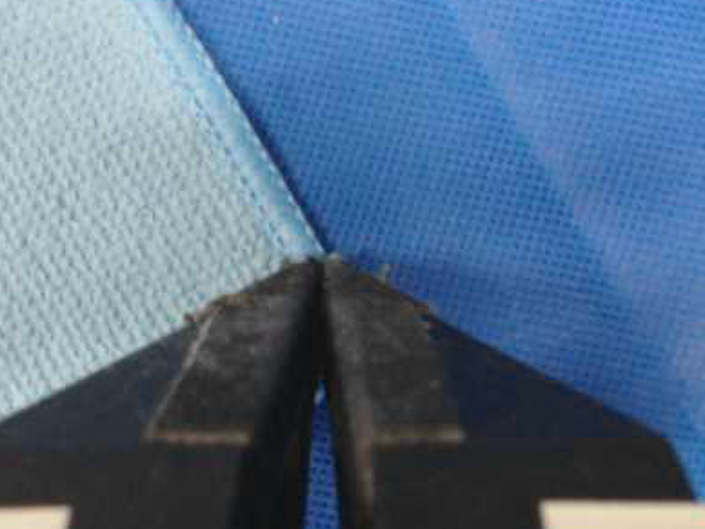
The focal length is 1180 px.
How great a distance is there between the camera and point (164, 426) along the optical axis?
9.1cm

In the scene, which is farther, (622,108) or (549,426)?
(622,108)

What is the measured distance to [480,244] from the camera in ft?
0.536

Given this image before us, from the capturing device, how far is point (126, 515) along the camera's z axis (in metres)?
0.078

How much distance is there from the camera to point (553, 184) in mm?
164

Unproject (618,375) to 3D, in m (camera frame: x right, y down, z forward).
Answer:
(0.037, 0.015, 0.164)

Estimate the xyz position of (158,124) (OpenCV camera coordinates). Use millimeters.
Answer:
(-26, -19, 159)

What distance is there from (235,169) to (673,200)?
0.200ft

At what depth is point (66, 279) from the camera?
158 millimetres

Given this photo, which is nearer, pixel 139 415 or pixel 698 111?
pixel 139 415

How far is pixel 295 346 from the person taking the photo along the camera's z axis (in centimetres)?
11.8

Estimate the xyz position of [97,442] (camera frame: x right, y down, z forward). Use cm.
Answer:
(-1.9, 1.3, 8.8)

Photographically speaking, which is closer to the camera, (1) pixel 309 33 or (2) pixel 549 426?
(2) pixel 549 426

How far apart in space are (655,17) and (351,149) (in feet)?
0.153

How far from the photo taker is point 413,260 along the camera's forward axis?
163 mm

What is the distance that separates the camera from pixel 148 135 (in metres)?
0.158

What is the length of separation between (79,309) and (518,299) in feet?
0.196

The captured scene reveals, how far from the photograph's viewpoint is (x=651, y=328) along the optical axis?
165mm

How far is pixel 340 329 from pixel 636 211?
6.1 centimetres

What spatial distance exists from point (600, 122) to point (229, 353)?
78 millimetres
